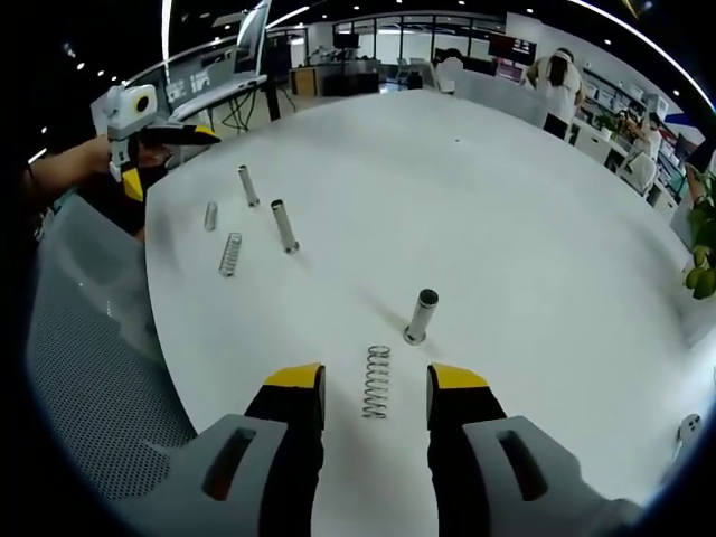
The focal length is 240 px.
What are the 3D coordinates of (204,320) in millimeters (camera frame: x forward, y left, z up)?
(179, 151, -51)

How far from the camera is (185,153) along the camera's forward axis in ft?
4.674

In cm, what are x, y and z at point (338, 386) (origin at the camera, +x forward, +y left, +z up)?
(14.9, 2.0, -8.4)

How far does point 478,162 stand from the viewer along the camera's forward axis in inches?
14.43

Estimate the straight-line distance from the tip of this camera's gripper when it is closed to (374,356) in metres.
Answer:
0.038

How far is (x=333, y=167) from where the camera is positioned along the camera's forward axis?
0.343 metres

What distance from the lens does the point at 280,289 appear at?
201 millimetres

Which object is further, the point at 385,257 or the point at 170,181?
the point at 170,181

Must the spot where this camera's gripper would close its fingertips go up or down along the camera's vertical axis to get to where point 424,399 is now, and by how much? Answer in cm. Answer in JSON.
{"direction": "down", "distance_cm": 3.0}

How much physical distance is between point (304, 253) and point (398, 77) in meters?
5.745

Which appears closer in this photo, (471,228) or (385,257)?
(385,257)

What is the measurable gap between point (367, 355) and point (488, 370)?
0.306ft

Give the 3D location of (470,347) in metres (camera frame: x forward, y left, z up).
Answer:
(0.163, -0.080, -0.063)

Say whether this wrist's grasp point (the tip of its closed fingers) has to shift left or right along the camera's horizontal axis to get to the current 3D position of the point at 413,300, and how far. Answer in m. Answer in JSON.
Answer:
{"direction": "right", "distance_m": 0.034}

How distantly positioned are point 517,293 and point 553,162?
500 millimetres

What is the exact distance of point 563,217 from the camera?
27.4 centimetres

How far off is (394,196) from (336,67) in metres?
5.145

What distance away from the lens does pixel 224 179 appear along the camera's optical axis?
1.140 ft

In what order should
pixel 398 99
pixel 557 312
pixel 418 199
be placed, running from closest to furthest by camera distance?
pixel 557 312 < pixel 418 199 < pixel 398 99

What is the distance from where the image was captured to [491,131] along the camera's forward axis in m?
0.518

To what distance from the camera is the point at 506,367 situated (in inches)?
5.88

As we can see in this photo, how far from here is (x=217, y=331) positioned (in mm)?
172

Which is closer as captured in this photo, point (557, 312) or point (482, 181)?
point (557, 312)

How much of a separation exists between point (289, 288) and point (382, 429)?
0.455ft

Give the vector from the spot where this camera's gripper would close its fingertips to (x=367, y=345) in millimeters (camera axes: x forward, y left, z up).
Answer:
(43, 4, 3)

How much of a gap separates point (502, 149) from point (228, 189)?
559 mm

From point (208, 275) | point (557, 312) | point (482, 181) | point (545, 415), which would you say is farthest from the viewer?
point (482, 181)
